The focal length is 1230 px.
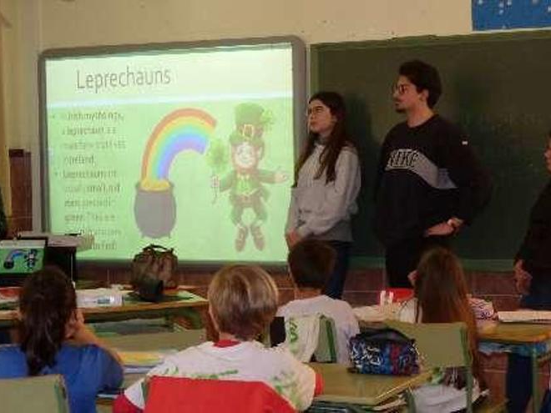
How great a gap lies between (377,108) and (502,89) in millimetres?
710

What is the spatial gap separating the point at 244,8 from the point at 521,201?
1991 mm

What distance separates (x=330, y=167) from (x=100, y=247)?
6.01 feet

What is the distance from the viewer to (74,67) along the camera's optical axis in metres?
7.69

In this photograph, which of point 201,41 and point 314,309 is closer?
point 314,309

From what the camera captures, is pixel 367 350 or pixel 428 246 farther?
pixel 428 246

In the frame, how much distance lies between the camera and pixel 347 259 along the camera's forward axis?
6.82 meters

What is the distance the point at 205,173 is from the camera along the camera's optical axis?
738 cm

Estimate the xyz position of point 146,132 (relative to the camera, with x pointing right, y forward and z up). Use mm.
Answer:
(-788, 7509, 454)

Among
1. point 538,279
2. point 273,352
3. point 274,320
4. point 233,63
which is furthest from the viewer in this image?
point 233,63

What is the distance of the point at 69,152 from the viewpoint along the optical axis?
305 inches

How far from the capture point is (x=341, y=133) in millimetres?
6636

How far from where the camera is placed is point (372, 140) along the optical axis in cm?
690

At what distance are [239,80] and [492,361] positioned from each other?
218cm

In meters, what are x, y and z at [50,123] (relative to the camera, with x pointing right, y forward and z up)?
(-1.43, 7.78, 0.52)

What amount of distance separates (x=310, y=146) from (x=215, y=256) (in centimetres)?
108

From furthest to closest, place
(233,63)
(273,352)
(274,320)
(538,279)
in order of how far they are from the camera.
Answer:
(233,63) > (538,279) > (274,320) > (273,352)

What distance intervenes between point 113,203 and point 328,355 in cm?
345

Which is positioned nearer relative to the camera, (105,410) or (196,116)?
(105,410)

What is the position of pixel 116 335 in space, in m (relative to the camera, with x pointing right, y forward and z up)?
(-0.63, 4.84, -0.51)

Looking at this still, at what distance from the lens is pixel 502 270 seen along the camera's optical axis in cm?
665

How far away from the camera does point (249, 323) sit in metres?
3.26

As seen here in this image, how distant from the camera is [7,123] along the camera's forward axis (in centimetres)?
781
